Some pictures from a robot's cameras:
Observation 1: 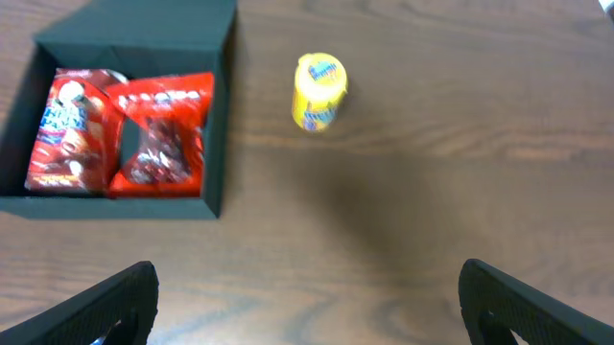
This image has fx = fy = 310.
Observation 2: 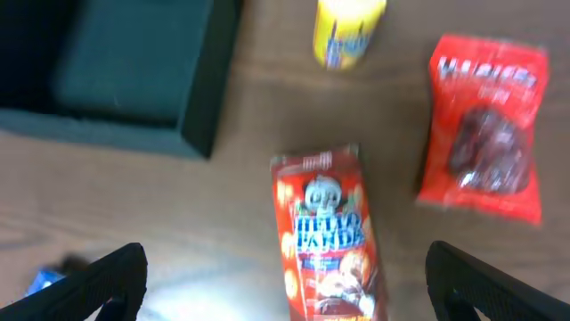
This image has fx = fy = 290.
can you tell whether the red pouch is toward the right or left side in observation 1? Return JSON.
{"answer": "left"}
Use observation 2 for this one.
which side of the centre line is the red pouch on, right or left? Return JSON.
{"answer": "right"}
